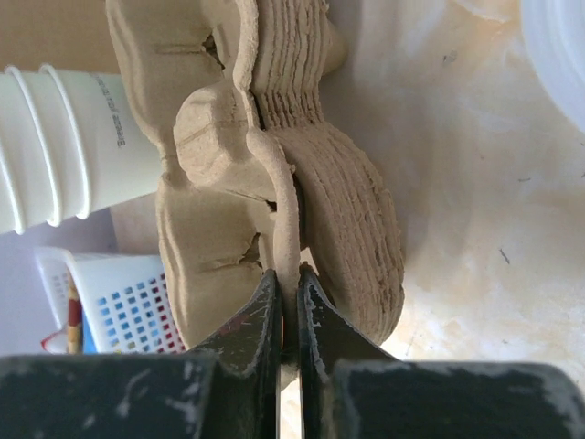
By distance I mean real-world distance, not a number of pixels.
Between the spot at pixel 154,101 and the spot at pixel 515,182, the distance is 164 mm.
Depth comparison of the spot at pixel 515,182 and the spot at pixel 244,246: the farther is the spot at pixel 244,246.
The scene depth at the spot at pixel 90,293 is 366 mm.
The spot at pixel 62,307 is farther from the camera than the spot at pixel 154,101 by 441 mm.
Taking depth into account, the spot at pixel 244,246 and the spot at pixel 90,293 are 237 mm apart.
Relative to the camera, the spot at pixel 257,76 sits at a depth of 148 mm.
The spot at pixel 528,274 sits 154 mm from the camera.
